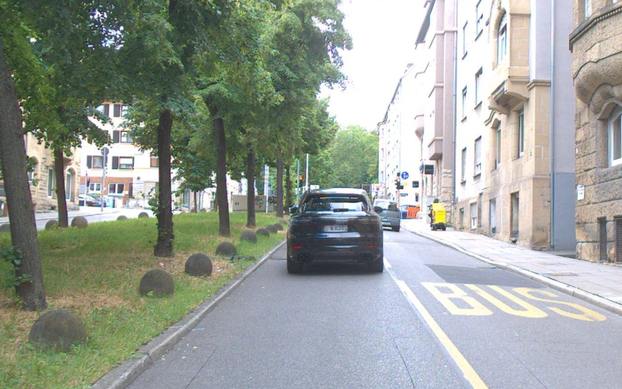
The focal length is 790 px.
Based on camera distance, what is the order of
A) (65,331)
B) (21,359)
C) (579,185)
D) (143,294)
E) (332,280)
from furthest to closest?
(579,185) → (332,280) → (143,294) → (65,331) → (21,359)

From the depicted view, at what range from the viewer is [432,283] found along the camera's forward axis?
14.3 m

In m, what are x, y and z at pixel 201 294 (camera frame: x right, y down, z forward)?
(-1.53, 1.33, 11.15)

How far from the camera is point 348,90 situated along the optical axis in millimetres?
27061

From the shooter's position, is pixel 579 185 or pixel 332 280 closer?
pixel 332 280

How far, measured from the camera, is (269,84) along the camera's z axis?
18.1 m

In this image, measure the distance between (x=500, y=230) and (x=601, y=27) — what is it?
571 inches

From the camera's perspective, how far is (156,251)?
641 inches

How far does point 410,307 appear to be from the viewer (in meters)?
11.0

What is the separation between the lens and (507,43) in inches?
1077

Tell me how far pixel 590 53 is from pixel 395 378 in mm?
13846

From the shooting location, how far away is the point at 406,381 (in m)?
6.49

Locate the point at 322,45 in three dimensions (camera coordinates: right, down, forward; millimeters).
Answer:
(336, -4194, 23314)

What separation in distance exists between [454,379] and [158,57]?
8.29m

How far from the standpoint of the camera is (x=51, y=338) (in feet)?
22.9

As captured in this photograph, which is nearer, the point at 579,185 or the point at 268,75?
the point at 268,75

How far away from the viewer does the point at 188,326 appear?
9.17 m

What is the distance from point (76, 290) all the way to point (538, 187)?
1861cm

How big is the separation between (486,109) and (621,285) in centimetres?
2222

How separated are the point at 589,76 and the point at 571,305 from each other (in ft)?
28.2

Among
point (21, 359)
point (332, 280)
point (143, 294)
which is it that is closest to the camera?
point (21, 359)

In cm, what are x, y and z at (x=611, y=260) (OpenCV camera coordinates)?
(725, 150, 1860)

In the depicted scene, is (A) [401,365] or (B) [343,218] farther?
(B) [343,218]
